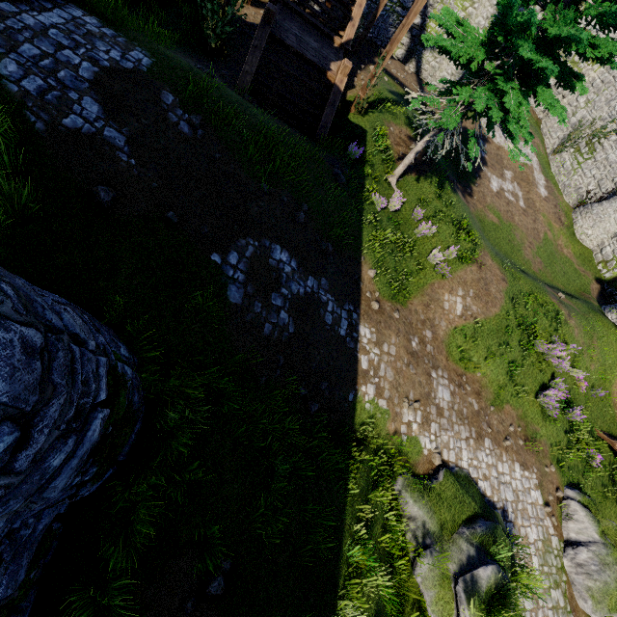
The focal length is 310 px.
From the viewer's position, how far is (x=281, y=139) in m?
9.12

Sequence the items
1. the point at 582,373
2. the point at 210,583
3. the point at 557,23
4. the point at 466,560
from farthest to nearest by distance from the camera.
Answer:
the point at 582,373
the point at 557,23
the point at 466,560
the point at 210,583

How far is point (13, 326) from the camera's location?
2150mm

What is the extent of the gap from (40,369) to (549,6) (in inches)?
540

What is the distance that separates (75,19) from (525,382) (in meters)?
18.1

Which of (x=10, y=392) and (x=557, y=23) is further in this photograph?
(x=557, y=23)

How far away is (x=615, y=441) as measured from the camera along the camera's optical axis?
557 inches

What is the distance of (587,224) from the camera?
2327 cm

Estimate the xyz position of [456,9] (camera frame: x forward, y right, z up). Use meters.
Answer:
(19.22, 9.22, 18.65)

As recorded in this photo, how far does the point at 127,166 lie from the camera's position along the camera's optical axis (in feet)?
18.9

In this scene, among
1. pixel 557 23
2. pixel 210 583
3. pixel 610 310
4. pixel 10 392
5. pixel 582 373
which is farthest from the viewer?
pixel 610 310

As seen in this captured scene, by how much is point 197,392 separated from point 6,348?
3262mm

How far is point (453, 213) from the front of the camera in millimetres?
14805

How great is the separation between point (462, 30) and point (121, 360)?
543 inches

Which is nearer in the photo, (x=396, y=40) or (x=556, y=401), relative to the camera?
(x=396, y=40)

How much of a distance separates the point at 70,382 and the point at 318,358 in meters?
5.90

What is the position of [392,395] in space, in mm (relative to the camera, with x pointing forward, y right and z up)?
(9570, 2617, -2707)

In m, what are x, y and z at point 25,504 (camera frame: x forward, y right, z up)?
(2.91, -2.67, -1.85)

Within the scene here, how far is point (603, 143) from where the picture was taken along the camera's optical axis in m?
25.4

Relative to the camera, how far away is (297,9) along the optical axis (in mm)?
11922

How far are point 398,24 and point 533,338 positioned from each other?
20.6 metres

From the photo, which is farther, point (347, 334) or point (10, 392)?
point (347, 334)

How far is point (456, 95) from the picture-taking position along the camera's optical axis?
448 inches
